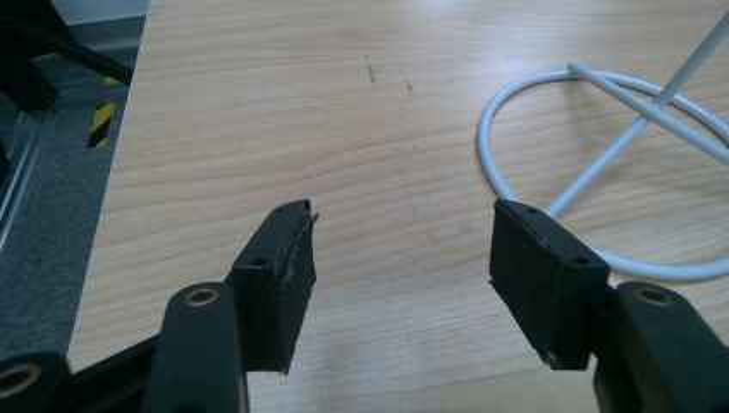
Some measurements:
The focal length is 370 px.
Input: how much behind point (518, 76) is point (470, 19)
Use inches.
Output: 1.5 in
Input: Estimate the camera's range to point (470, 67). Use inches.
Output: 9.3 in
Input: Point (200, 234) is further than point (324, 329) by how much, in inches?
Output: 1.0 in
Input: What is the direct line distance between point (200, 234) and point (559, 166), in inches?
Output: 7.1 in
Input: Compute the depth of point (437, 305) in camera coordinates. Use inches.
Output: 5.9 in
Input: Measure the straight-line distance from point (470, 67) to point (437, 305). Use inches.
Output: 6.2 in
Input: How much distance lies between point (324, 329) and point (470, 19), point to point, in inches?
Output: 9.4 in
